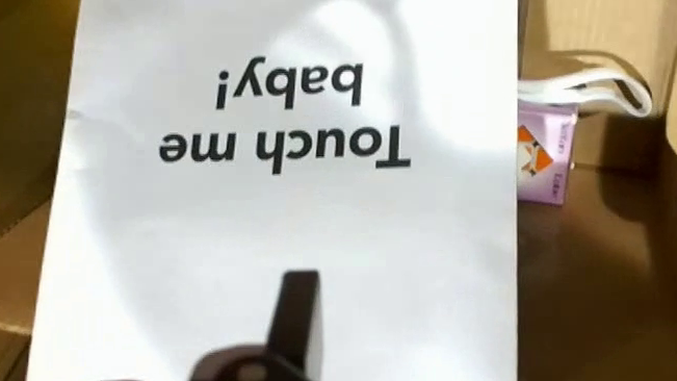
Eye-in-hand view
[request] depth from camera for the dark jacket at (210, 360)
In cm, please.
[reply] No dark jacket visible.
